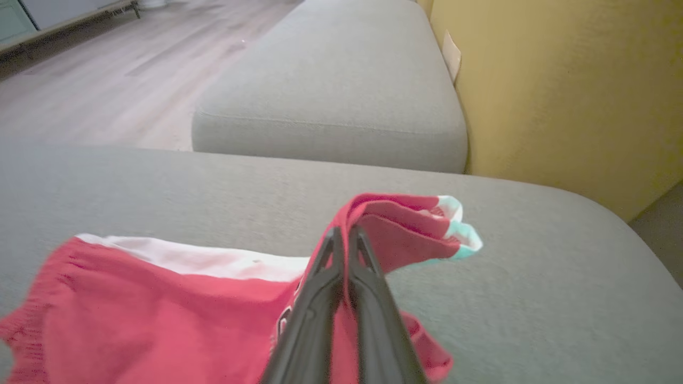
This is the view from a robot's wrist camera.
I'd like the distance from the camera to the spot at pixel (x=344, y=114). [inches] Approx. 18.9 inches
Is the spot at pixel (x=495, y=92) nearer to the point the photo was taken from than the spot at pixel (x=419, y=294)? No
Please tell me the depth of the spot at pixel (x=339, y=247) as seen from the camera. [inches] Approx. 3.7 inches
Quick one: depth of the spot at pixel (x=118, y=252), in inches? Approx. 7.3 inches
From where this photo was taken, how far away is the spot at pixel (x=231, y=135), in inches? Approx. 19.7 inches
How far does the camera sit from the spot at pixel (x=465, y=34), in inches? Approx. 25.2 inches
